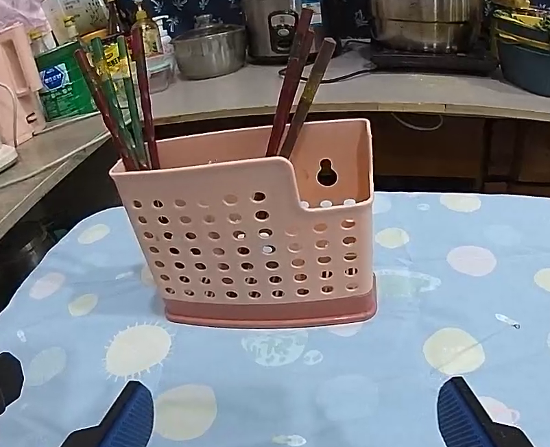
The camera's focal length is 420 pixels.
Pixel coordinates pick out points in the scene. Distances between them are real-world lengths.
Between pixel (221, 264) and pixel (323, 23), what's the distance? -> 82.6 cm.
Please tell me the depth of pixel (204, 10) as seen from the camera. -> 123.9 cm.
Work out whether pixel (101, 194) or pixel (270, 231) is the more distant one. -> Pixel (101, 194).
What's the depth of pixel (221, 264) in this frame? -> 31.9 cm.
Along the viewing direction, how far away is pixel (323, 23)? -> 94.6 cm.
